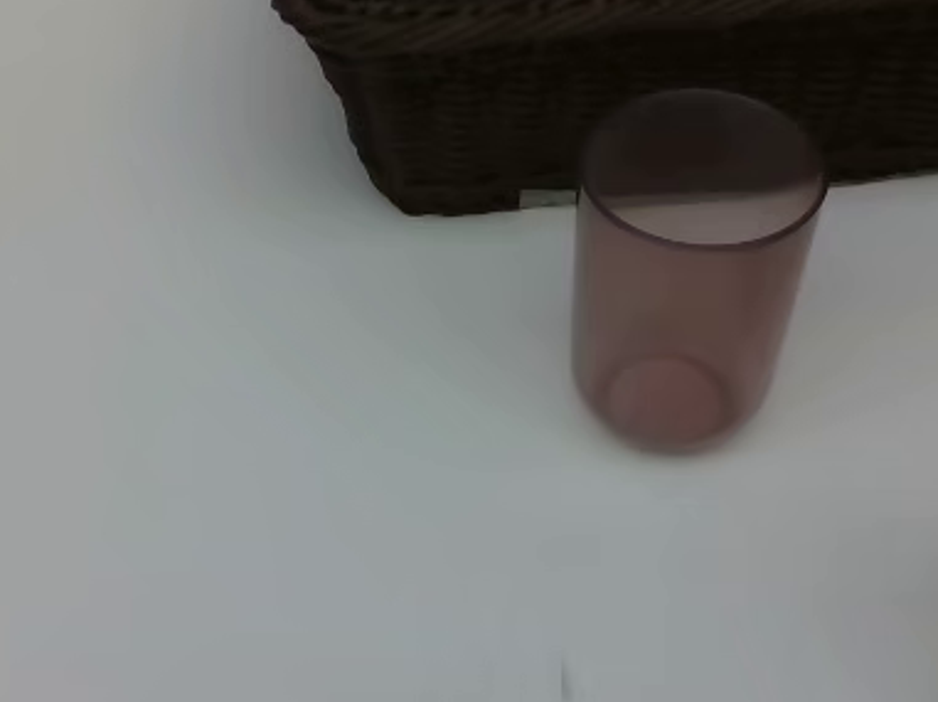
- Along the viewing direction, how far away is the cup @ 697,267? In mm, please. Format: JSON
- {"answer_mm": 406}
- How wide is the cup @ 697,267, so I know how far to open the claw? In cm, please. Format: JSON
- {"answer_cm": 6.4}
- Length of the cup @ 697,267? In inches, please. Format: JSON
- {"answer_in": 4.4}
